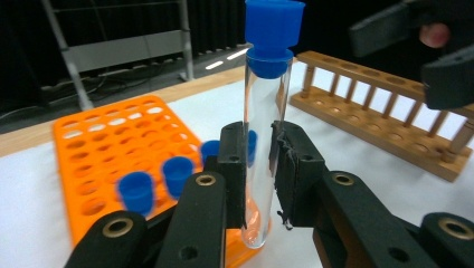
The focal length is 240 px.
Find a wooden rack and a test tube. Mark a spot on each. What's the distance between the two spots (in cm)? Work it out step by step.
Wooden rack: at (439, 154), depth ~ 29.5 cm
Test tube: at (274, 16), depth ~ 5.9 cm
Offset in the image plane ~ 24.5 cm
Depth offset = 29.5 - 5.9 = 23.6 cm
Distance = sqrt(offset in the image plane**2 + depth offset**2) = sqrt(24.5**2 + 23.6**2) = 34.0 cm
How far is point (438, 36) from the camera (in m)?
0.17
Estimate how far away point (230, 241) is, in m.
0.16
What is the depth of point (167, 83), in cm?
191.8
